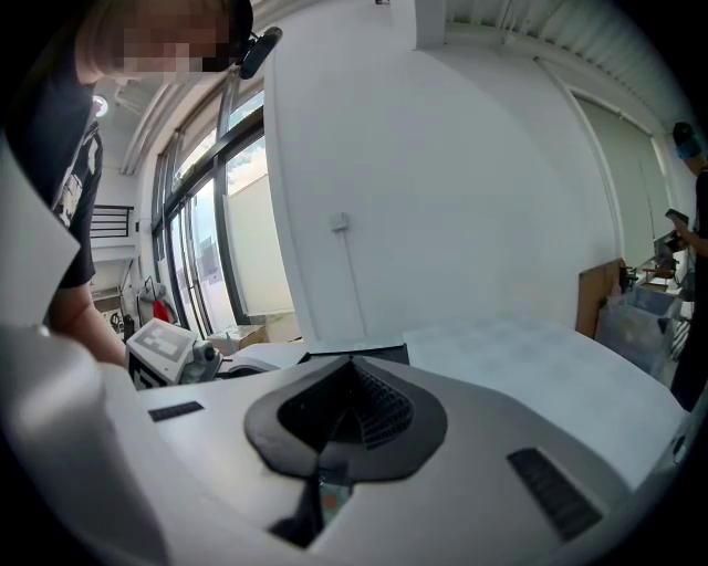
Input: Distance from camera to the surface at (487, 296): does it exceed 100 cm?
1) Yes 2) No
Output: 2
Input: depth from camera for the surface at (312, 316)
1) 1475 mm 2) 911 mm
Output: 2
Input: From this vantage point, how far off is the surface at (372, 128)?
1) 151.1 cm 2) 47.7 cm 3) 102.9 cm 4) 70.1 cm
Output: 4
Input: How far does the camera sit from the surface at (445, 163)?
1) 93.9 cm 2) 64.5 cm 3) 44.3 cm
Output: 2
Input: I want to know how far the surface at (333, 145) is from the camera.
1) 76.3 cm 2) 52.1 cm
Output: 1
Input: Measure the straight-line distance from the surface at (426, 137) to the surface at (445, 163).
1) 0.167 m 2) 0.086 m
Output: 1
